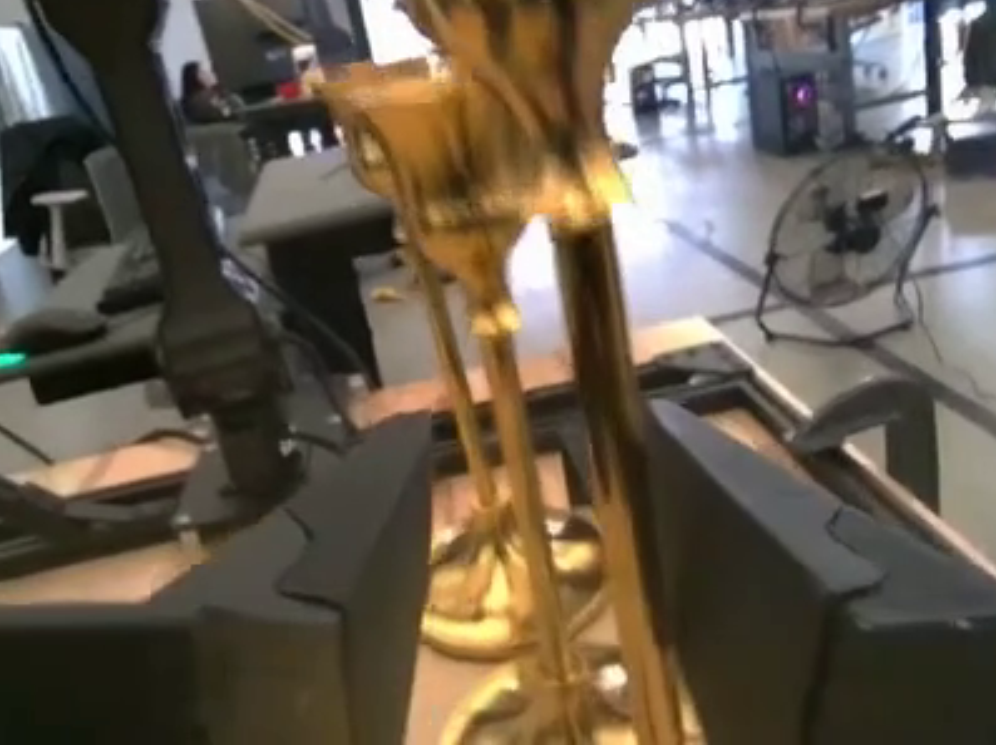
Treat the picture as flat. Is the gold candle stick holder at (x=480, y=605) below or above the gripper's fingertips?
below
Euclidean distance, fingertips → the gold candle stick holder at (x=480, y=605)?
5.6 inches
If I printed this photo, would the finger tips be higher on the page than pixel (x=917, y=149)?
no
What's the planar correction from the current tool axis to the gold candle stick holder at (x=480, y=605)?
0.3 inches left / 4.3 inches down
